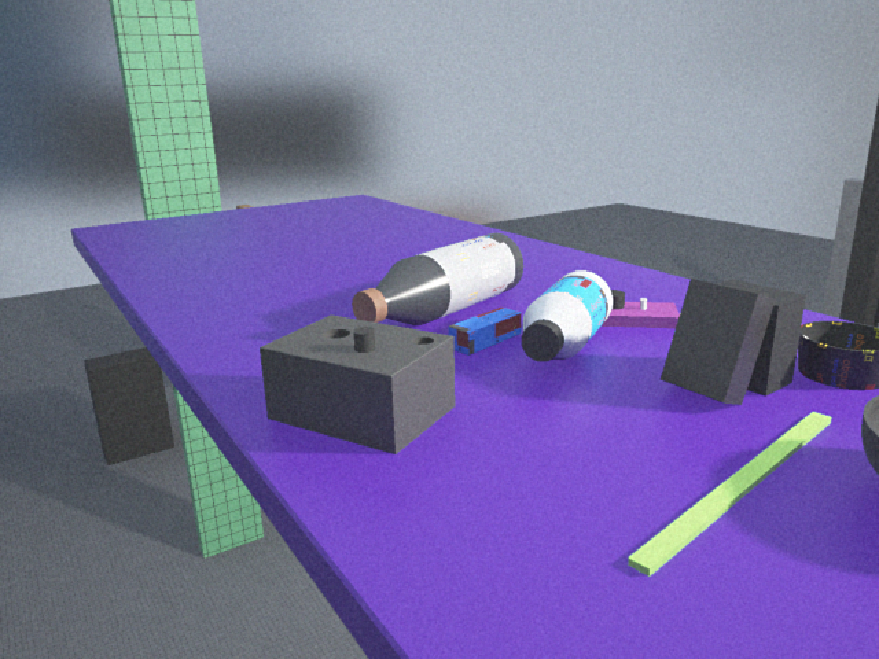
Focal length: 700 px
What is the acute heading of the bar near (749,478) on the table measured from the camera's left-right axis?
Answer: Around 43 degrees.
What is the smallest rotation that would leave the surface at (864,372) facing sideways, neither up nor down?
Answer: Around 8 degrees.
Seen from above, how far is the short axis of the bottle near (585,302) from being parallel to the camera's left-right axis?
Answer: Around 27 degrees.
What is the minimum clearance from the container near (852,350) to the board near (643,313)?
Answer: Around 105 millimetres.
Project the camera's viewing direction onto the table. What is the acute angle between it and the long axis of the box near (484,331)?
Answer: Around 45 degrees.
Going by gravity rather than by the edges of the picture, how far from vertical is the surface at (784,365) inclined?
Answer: Around 0 degrees.
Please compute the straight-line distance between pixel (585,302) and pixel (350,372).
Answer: Around 218 millimetres.
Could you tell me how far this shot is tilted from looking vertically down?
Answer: Around 70 degrees.
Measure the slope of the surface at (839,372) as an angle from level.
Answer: Around 82 degrees.
